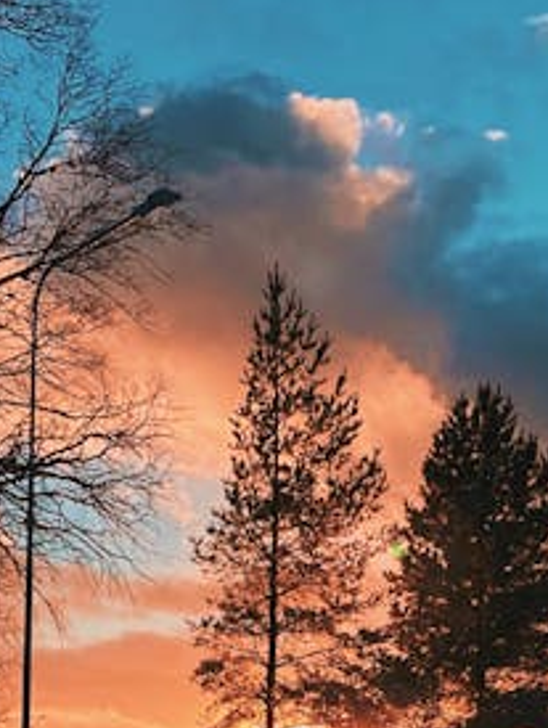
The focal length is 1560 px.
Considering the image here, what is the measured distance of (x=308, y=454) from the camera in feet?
118

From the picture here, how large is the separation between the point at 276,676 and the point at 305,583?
215cm

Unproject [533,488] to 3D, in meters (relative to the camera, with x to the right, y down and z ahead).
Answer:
(6.20, 2.98, 37.03)

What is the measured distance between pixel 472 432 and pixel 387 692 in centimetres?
654

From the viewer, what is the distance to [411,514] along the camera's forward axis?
36.8 metres

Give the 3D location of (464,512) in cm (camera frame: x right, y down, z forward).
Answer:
(440, 342, 3575)

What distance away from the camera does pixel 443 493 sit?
3626 centimetres

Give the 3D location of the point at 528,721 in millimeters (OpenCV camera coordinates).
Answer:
(5665, 7973, 34349)

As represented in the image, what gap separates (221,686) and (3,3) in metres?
20.8

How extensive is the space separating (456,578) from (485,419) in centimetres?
398

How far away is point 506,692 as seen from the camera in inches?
1375

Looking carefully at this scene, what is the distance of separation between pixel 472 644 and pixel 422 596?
64.3 inches

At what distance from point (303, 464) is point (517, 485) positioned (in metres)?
5.23

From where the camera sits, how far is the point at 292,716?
34.7 metres

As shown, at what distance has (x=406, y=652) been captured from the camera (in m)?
35.5

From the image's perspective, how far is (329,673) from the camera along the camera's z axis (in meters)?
34.8

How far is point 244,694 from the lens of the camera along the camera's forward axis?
1364 inches

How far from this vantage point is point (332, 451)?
36018mm
